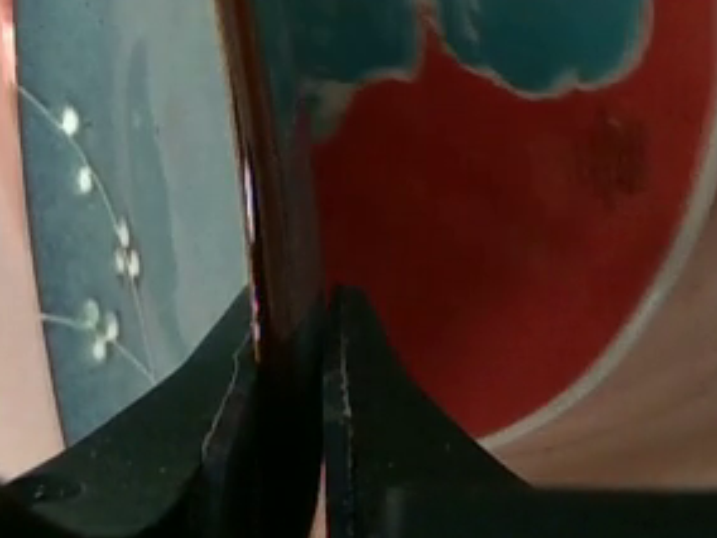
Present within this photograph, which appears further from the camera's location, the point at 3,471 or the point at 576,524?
the point at 3,471

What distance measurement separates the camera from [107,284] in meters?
0.233

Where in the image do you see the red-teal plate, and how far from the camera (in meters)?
(523, 135), 0.215 meters

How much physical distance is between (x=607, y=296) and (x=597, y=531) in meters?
0.188

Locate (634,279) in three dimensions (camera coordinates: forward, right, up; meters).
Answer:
(0.214, 0.059, -0.002)

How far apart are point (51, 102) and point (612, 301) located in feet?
0.469

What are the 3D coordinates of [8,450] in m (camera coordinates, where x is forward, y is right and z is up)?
(0.386, -0.135, -0.070)

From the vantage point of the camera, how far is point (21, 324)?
363 mm

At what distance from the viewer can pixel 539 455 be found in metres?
0.246

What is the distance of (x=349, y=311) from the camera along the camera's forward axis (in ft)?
0.422

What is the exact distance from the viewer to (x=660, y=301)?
217mm

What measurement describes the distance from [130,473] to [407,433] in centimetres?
2.5

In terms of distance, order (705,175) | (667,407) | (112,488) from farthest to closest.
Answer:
1. (667,407)
2. (705,175)
3. (112,488)

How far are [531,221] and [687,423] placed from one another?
0.189 ft

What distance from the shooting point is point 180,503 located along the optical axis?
0.074 meters

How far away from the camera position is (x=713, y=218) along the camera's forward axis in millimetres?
211

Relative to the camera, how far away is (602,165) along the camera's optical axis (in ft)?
0.691

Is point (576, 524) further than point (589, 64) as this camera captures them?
No
